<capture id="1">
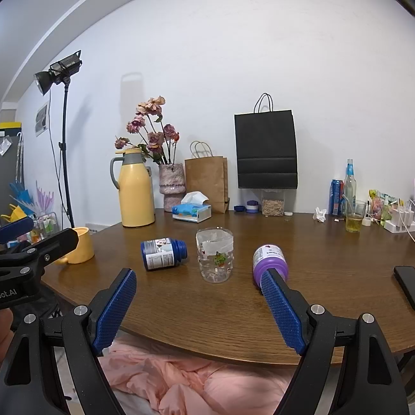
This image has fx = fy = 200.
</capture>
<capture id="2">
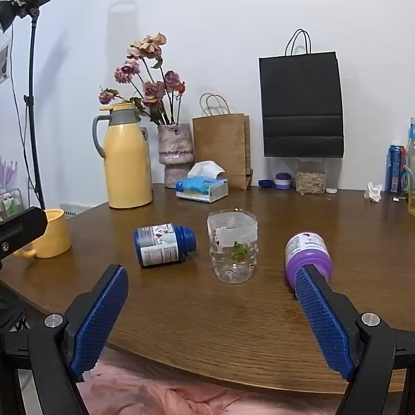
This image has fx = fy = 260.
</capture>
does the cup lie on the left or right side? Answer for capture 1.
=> left
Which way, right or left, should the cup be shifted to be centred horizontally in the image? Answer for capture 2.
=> right
